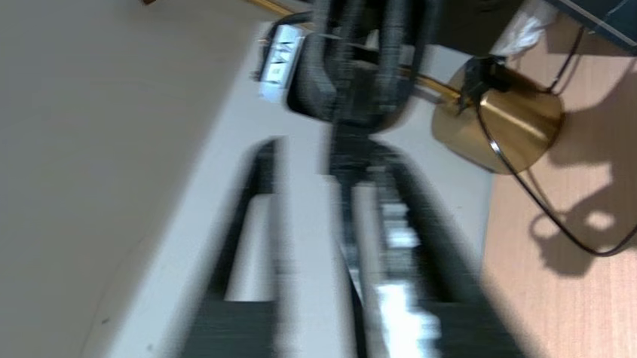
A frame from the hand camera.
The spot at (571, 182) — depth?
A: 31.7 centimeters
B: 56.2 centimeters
B
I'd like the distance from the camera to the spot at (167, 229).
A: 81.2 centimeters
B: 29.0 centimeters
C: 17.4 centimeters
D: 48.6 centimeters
D
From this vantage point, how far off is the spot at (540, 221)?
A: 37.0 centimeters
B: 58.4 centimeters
B
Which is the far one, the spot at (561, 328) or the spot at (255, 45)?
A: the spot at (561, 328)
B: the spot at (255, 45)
B
